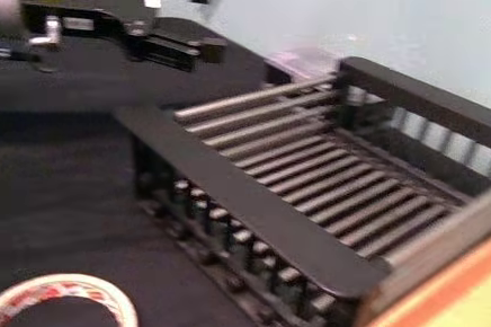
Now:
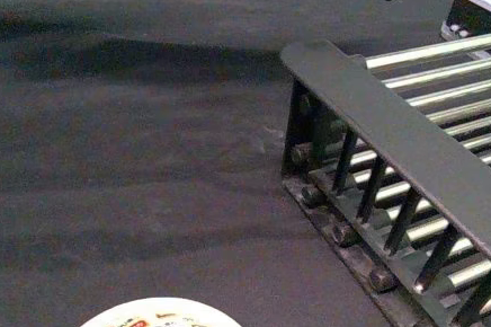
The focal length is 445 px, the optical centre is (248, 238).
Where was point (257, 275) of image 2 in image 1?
[120, 266]
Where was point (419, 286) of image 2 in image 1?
[226, 253]
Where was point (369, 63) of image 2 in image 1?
[177, 114]
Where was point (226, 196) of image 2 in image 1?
[96, 218]
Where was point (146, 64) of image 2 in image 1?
[27, 129]
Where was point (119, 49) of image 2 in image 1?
[3, 118]
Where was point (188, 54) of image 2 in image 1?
[63, 119]
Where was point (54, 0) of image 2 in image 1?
out of view
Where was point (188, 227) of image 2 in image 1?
[67, 241]
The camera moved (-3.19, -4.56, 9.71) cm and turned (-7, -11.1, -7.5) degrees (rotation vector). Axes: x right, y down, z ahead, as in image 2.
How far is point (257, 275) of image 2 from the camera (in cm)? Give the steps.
Match in image 1: (120, 266)
Lens distortion: small
Corrected for the turn = (120, 266) rotated by (7, 11.1, 7.5) degrees = (210, 201)
Parallax in y = 201 - 275 = -74 px
Pixels from centre = 201 - 238 = -37 px
Depth = (focal length * move down - pixels from centre * move ahead) / parallax = (445 * (-4.56) - (-37) * 9.71) / (-74) = (-2029.2 - (-359.27)) / (-74) = -1669.93 / (-74) = 22.6 cm
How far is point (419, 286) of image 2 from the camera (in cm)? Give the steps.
Match in image 1: (226, 253)
Lens distortion: small
Corrected for the turn = (226, 253) rotated by (7, 11.1, 7.5) degrees = (314, 201)
Parallax in x = 314 - 419 = -105 px
Pixels from centre = 314 - 248 = 66 px
Depth = (focal length * move right - pixels from centre * move ahead) / parallax = (445 * (-3.19) - 66 * 9.71) / (-105) = (-1419.55 - 640.86) / (-105) = -2060.41 / (-105) = 19.6 cm
